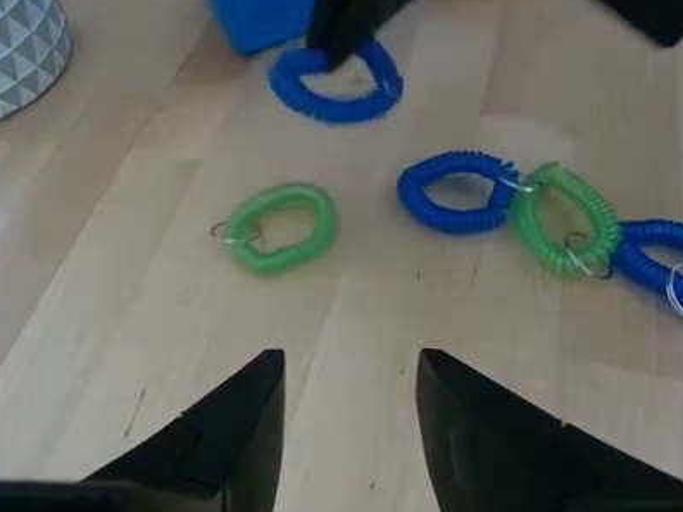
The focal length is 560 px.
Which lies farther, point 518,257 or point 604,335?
point 518,257

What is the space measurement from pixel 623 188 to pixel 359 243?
0.413 ft

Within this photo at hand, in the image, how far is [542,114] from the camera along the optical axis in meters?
0.306

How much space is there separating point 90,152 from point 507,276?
24.1 centimetres

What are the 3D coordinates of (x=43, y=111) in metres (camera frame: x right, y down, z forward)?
(-0.191, -0.093, 0.345)

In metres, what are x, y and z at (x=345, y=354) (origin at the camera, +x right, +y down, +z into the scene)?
(0.001, 0.042, 0.235)

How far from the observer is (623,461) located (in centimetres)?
6.7

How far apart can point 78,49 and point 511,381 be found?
0.353 meters

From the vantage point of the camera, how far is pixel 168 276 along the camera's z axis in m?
0.265

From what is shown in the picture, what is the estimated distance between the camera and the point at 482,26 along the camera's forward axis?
13.91 inches

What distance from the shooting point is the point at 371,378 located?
229 millimetres

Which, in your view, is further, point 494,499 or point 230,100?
point 230,100

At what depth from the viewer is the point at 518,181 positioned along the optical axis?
0.887 feet

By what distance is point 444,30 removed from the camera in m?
0.355

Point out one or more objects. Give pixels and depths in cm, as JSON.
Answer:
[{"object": "single green keychain", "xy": [278, 228], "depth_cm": 27.7}]

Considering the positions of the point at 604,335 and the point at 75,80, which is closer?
the point at 604,335

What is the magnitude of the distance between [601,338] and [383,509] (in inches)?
4.37

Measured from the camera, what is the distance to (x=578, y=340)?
23.3 cm
